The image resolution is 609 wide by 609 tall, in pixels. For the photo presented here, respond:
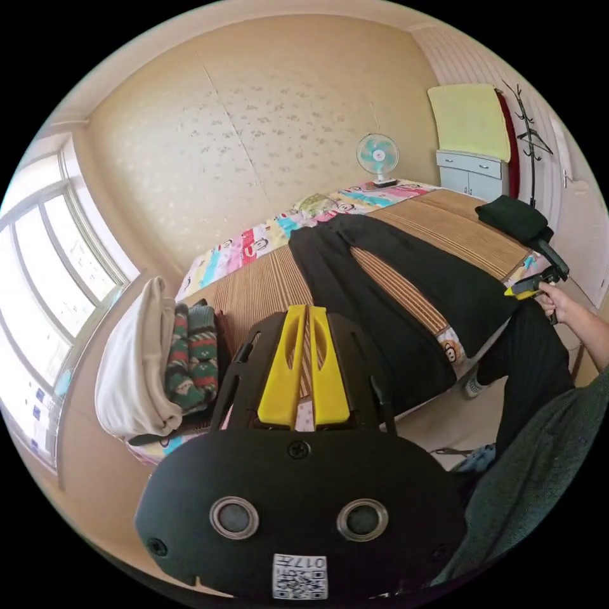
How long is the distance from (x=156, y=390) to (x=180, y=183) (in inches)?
73.66

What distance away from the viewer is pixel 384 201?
3.378 feet

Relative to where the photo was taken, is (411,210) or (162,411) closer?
(162,411)

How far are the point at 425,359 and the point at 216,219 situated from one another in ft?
6.157

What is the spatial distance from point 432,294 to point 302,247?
2.078 feet

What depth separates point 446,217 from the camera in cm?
66.4

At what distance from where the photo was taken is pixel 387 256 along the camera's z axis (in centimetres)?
60.6

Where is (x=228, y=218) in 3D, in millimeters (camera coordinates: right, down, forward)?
(-753, -880, 1481)

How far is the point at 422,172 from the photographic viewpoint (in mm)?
1480

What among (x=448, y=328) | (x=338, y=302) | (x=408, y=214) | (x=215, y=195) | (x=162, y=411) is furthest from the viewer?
(x=215, y=195)

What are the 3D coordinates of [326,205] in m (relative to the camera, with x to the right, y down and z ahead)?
(0.147, -0.810, 1.239)

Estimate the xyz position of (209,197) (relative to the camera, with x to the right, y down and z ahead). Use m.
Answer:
(-0.918, -1.054, 1.320)

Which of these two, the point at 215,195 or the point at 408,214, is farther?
the point at 215,195

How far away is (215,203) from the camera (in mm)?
1367

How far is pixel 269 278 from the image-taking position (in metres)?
0.783

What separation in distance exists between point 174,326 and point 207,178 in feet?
5.270

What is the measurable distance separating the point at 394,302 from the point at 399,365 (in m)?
0.175

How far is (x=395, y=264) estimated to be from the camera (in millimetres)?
564

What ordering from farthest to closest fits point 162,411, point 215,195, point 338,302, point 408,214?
point 215,195 → point 408,214 → point 338,302 → point 162,411

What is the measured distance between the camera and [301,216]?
4.316ft

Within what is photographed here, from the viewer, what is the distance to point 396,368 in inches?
13.59

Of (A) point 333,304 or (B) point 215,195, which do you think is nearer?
(A) point 333,304

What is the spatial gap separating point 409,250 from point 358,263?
206 mm
